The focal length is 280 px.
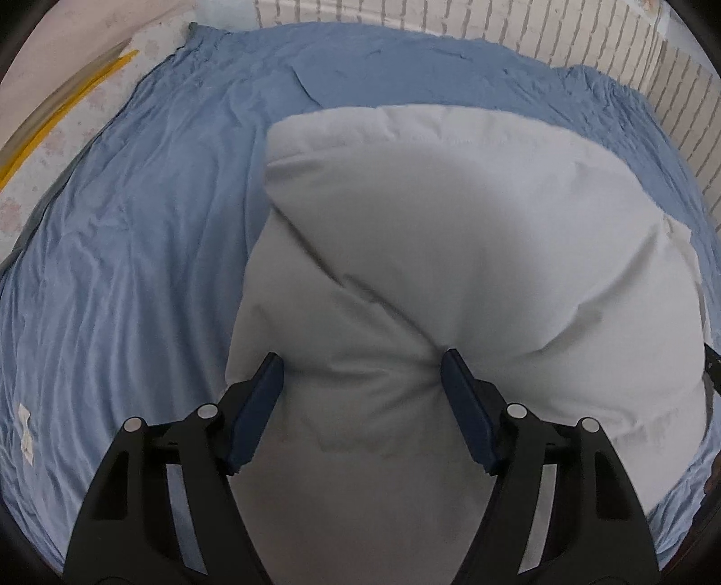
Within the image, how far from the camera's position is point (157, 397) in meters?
0.18

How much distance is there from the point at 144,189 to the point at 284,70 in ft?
1.34

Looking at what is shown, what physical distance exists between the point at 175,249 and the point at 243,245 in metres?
0.08

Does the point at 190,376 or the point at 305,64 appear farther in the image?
the point at 305,64

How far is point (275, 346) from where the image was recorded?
12.1 cm

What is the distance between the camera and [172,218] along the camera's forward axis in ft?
0.88

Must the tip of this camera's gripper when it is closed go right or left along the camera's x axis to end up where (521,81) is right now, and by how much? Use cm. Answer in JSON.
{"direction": "right", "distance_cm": 45.9}

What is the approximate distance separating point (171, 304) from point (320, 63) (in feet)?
1.95

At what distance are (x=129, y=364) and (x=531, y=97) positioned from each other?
34.95 inches

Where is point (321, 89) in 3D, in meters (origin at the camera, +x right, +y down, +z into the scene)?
(-0.066, -0.363, 0.409)

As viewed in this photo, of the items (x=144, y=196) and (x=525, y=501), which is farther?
(x=144, y=196)

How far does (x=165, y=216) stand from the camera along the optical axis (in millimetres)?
270

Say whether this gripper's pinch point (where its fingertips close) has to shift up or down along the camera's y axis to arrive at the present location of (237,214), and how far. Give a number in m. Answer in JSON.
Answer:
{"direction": "up", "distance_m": 0.114}

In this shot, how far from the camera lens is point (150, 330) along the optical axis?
0.667ft

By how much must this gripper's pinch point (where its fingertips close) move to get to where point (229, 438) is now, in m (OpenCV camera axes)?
(-0.037, 0.008, -0.064)

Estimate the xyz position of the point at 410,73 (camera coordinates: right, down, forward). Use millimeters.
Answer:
(113, -467, 461)

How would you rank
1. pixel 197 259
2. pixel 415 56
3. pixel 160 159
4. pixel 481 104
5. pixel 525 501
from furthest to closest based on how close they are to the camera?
pixel 415 56 > pixel 481 104 > pixel 160 159 > pixel 197 259 > pixel 525 501

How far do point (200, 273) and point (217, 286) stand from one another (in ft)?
0.09

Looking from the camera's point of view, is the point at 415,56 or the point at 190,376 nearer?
the point at 190,376

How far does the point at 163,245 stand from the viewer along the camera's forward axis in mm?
251

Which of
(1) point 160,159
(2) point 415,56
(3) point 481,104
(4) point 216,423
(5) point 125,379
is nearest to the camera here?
(4) point 216,423

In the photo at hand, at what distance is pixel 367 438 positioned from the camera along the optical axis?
0.11 metres

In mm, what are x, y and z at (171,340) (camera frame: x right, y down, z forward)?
(-164, 45, 203)

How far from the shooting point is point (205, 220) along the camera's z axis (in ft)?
0.88

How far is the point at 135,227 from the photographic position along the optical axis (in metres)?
0.26

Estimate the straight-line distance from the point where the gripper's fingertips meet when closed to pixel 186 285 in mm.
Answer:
194

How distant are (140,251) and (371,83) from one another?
0.47 metres
